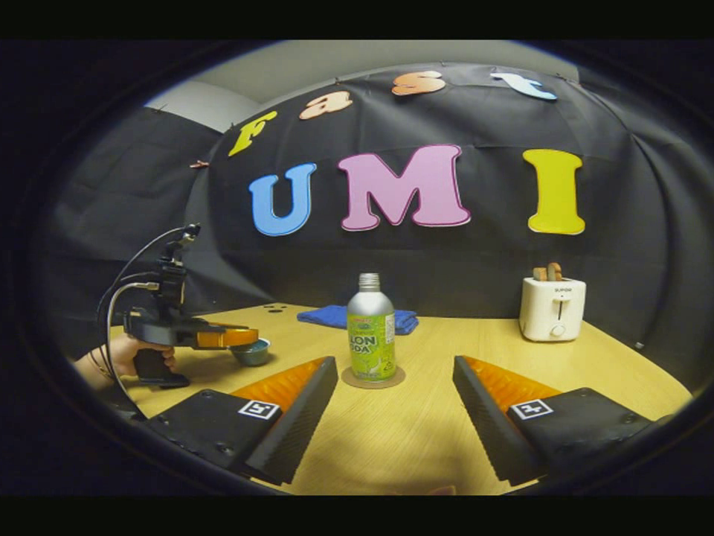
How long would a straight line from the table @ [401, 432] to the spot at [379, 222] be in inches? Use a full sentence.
The table @ [401, 432] and the spot at [379, 222] sit about 22.7 inches from each other.
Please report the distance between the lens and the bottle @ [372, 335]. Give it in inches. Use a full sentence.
The bottle @ [372, 335] appears at a camera distance of 10.9 inches.
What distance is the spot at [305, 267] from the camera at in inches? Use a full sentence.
The camera is separated from the spot at [305, 267] by 30.8 inches.
